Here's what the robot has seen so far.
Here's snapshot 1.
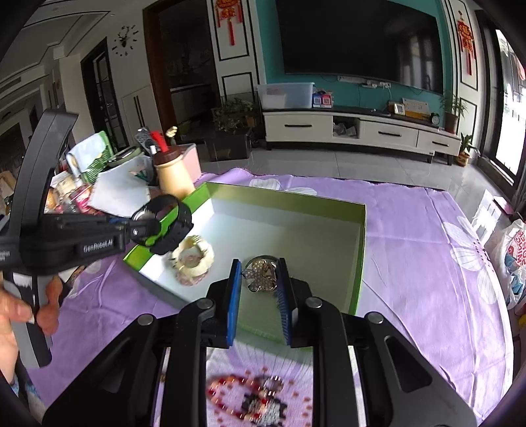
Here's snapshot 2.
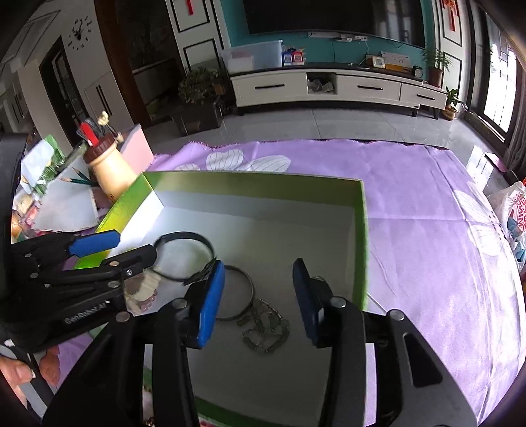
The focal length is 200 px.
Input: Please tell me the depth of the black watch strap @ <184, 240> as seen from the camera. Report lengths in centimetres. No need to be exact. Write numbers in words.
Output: twenty-five centimetres
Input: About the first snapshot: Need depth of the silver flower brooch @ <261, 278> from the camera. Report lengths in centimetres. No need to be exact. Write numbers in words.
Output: twelve centimetres
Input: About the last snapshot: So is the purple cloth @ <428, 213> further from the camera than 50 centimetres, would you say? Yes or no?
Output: no
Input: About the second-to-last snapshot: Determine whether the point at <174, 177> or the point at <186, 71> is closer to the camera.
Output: the point at <174, 177>
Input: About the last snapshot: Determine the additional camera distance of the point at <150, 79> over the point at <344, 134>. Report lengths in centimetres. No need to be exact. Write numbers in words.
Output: one hundred three centimetres
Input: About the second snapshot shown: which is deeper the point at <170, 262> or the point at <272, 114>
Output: the point at <272, 114>
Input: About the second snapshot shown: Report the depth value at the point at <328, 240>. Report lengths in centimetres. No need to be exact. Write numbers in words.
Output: twenty-one centimetres
